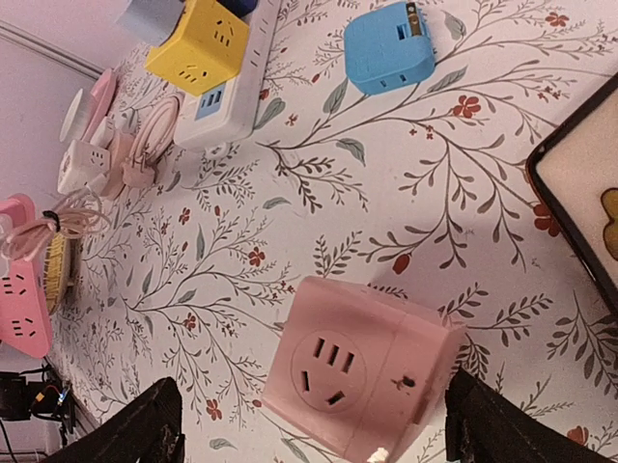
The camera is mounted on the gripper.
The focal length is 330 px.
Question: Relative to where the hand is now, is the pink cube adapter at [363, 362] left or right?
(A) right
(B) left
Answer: A

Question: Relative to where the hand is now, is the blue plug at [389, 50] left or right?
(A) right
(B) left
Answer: A

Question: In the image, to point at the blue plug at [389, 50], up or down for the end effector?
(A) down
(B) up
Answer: B

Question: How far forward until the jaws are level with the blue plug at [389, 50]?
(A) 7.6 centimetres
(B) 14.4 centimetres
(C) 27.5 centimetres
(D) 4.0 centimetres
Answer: B

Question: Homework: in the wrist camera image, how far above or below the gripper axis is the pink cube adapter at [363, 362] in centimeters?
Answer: 1.2 centimetres up.

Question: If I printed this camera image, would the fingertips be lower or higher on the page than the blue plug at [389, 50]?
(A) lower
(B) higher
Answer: A

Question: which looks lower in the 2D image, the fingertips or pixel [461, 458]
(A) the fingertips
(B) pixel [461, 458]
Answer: B

